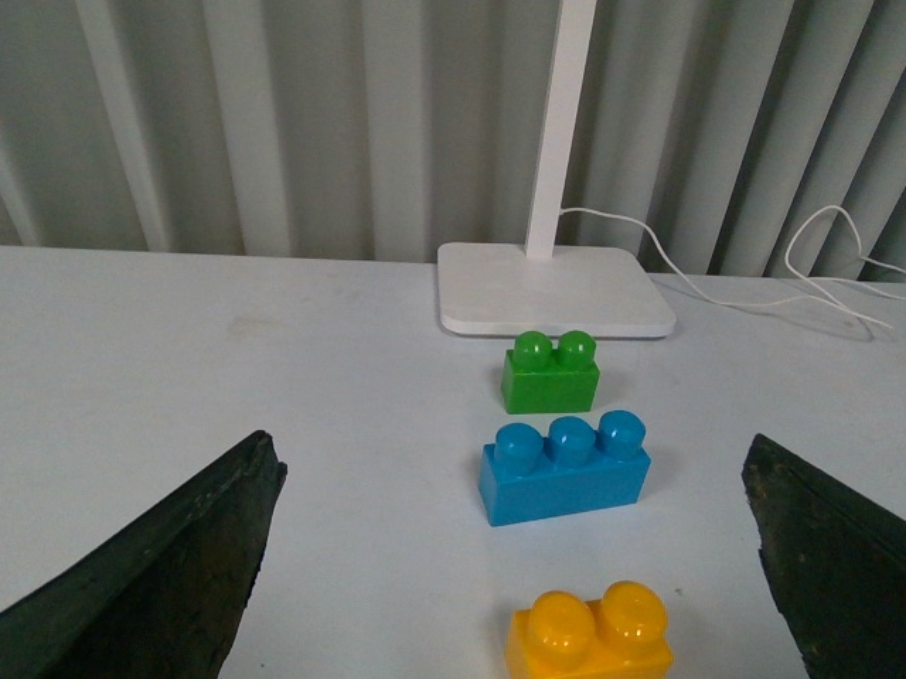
Query: To get my fingers lined up with the yellow block seen at <593, 634>, which way and how far do I move sideways? Use a full sentence.
Result: The left/right gap between the gripper fingers and the yellow block seen at <593, 634> measures 46 mm to the right.
Query: Guess how far the yellow block seen at <593, 634> is from the lens. Use a full sentence.
Result: Seen from the camera, the yellow block seen at <593, 634> lies at a depth of 223 mm.
Query: In the tool frame, what's the up-or-down component of the offset to the yellow block seen at <593, 634> from the tool axis? Use a full sentence.
Result: For the arm to point straight at the yellow block seen at <593, 634>, its up/down shift in the gripper's own frame is 143 mm down.
